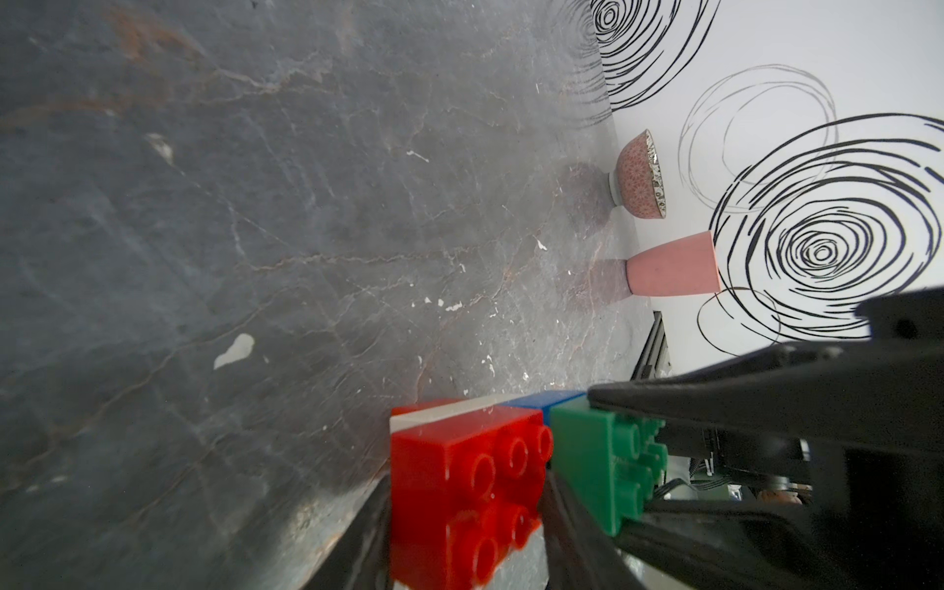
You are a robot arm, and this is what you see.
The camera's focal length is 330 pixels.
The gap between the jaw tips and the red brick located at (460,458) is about 1.1 inches.
